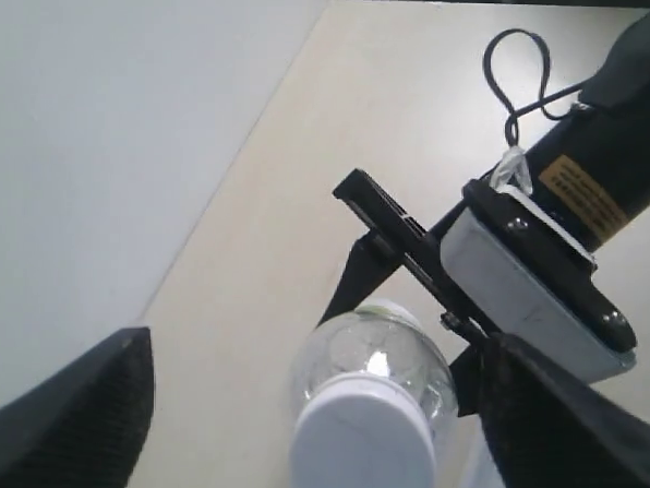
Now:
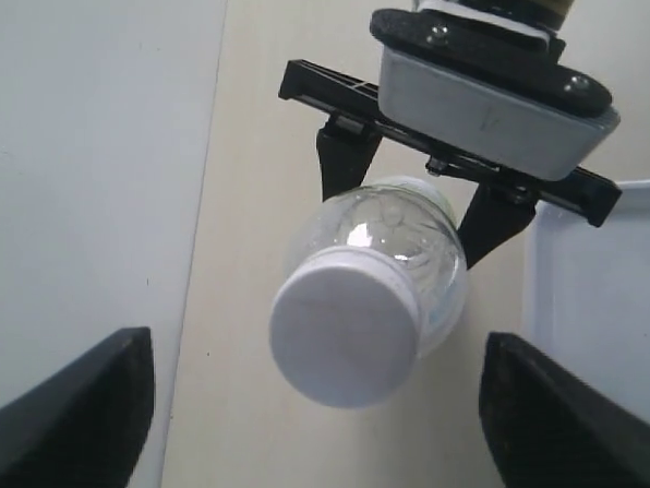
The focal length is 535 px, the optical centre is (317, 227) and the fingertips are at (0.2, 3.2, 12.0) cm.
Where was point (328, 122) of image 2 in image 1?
[366, 236]
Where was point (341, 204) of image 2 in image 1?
[365, 325]
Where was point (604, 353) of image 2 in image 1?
out of view
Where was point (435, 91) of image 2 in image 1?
[499, 271]
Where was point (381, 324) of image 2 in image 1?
[404, 461]
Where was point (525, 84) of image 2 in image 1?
[576, 301]
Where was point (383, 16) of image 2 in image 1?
[477, 187]
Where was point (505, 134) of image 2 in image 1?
[540, 332]
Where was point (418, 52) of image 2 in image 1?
[497, 232]
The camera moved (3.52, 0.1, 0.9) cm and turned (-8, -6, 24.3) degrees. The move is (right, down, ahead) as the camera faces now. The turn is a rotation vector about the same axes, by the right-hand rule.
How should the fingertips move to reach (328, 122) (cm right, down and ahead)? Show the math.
Same point in image 1: (366, 236)
Lens distortion: small
Corrected for the turn = (366, 236) rotated by (8, 6, -24.3) degrees = (406, 129)
Shift in x = 406 - 328 = 78 px
Pixels from centre = 406 - 317 = 89 px
Depth = (focal length * move right - pixels from centre * move ahead) / shift = (535 * 3.52 - 89 * 0.9) / 78 = (1883.2 - 80.1) / 78 = 1803.1 / 78 = 23.1 cm
Right of the camera = (x - centre x) * depth / focal length = (328 - 317) * 23.1 / 535 = 0.5 cm
Down from the camera = (y - centre y) * depth / focal length = (122 - 227) * 23.1 / 535 = -4.5 cm
Offset = (right, down, depth) - fingertips = (0.5, -4.5, 23.1) - (0.2, 3.2, 12.0) = (0.3, -7.7, 11.1) cm
Would closing now pinch that exact spot? no
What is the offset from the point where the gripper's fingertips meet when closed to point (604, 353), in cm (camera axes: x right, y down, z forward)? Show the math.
Same point in image 1: out of view, so can't triangulate
Estimated depth: about 29.6 cm
Right of the camera: about 15.7 cm
Down from the camera: about 6.9 cm
Offset = (right, down, depth) - fingertips = (15.7, 6.9, 29.6) - (0.2, 3.2, 12.0) = (15.5, 3.7, 17.6) cm
Would closing now pinch that exact spot? no
